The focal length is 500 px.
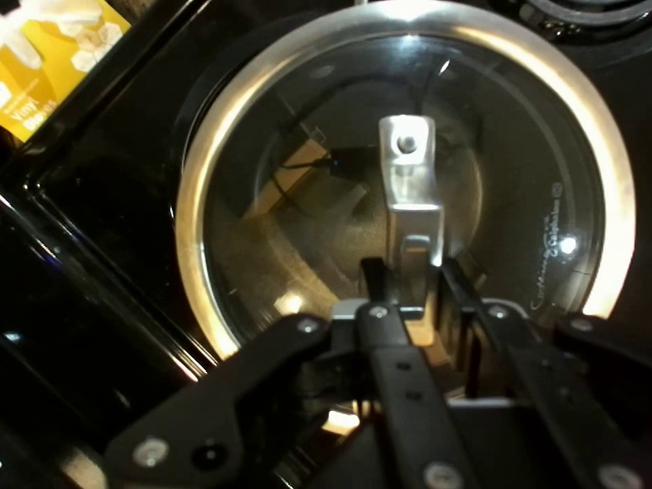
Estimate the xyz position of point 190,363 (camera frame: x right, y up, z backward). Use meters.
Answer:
(-0.104, -0.091, -0.382)

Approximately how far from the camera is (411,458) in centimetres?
7.3

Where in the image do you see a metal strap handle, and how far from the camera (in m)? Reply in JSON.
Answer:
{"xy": [408, 180], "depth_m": 0.161}

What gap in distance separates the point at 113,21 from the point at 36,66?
0.196 feet

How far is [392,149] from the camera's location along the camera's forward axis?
0.546 feet

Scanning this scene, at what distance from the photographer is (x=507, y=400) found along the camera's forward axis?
0.101 metres

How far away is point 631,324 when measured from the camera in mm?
371

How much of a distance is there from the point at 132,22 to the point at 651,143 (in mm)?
368

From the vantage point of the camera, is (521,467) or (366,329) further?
(366,329)

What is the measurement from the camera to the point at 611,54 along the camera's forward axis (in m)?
0.321

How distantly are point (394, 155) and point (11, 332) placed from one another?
323 millimetres

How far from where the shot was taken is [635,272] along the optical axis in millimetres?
360

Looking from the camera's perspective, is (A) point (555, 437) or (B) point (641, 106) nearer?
(A) point (555, 437)

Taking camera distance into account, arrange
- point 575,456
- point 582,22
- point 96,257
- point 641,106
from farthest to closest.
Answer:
point 96,257
point 641,106
point 582,22
point 575,456

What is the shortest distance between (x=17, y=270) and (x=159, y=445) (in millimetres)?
337

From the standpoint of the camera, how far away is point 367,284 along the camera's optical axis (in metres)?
0.153

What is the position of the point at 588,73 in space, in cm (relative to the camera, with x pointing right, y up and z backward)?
(17.1, 11.2, -32.7)

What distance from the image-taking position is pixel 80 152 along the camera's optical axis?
357 millimetres
